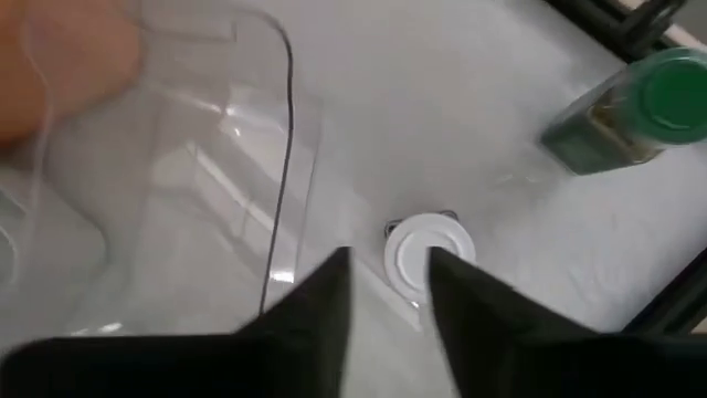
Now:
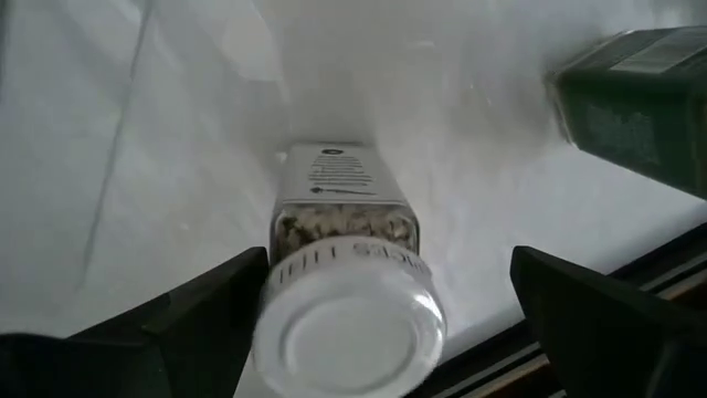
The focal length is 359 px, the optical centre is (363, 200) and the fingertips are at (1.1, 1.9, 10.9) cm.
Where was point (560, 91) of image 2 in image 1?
[547, 146]
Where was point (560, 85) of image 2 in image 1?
[545, 143]
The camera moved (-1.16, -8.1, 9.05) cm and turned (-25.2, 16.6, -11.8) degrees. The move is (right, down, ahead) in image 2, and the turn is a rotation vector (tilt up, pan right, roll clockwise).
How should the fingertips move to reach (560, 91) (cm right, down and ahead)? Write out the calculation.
Same point in image 1: (547, 146)
Lens distortion: small
With the camera's turn undone = (547, 146) rotated by (25.2, -16.6, 11.8) degrees = (470, 11)
Shift in x = 470 - 560 = -90 px
Pixels from centre = 470 - 363 = 107 px
Depth = (focal length * move right - pixels from centre * move ahead) / shift = (359 * (-1.16) - 107 * 9.05) / (-90) = (-416.44 - 968.35) / (-90) = -1384.79 / (-90) = 15.4 cm
Right of the camera = (x - centre x) * depth / focal length = (560 - 363) * 15.4 / 359 = 8.5 cm
Down from the camera = (y - centre y) * depth / focal length = (91 - 200) * 15.4 / 359 = -4.7 cm
Offset = (right, down, depth) - fingertips = (8.5, -4.7, 15.4) - (1.1, 1.9, 10.9) = (7.4, -6.6, 4.5) cm
Between the fingers? no
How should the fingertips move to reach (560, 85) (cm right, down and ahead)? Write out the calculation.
Same point in image 1: (545, 143)
Lens distortion: small
With the camera's turn undone = (545, 143) rotated by (25.2, -16.6, 11.8) degrees = (469, 7)
Shift in x = 469 - 560 = -91 px
Pixels from centre = 469 - 363 = 106 px
Depth = (focal length * move right - pixels from centre * move ahead) / shift = (359 * (-1.16) - 106 * 9.05) / (-91) = (-416.44 - 959.3) / (-91) = -1375.74 / (-91) = 15.1 cm
Right of the camera = (x - centre x) * depth / focal length = (560 - 363) * 15.1 / 359 = 8.3 cm
Down from the camera = (y - centre y) * depth / focal length = (85 - 200) * 15.1 / 359 = -4.8 cm
Offset = (right, down, depth) - fingertips = (8.3, -4.8, 15.1) - (1.1, 1.9, 10.9) = (7.2, -6.7, 4.2) cm
Between the fingers? no
